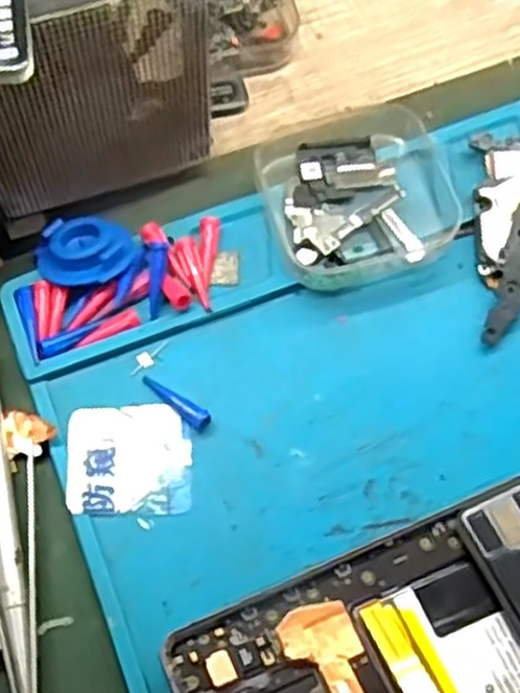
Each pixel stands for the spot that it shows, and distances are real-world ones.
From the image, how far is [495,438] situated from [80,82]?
17.4 cm

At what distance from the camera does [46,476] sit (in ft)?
0.85

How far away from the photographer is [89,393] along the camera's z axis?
0.898 ft

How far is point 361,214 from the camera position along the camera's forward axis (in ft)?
0.97

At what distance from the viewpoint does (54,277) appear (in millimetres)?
286

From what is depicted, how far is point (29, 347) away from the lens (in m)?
0.28

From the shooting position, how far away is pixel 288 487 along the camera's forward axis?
26.3 centimetres

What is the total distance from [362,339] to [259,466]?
0.06 m

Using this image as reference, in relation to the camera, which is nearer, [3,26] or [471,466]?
[3,26]

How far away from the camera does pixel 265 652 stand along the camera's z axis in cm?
23.6

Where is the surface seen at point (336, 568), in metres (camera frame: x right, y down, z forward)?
(0.023, 0.067, 0.248)

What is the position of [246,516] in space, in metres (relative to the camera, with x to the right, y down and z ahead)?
(-0.004, 0.054, 0.259)

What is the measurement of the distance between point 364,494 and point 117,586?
0.274 feet

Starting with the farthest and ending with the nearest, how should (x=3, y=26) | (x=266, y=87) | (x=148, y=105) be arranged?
(x=266, y=87) → (x=148, y=105) → (x=3, y=26)

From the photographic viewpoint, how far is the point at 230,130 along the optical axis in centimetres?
32.8

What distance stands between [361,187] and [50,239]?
11.3cm

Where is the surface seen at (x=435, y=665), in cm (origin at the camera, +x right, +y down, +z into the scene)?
(5.1, 9.2, 23.6)

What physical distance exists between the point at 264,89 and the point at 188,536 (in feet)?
0.60

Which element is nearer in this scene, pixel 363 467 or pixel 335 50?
pixel 363 467

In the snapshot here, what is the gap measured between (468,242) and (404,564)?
0.12 meters

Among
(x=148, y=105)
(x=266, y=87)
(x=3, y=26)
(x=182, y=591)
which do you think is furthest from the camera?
(x=266, y=87)

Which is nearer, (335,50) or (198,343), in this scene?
(198,343)

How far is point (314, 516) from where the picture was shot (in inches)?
10.24
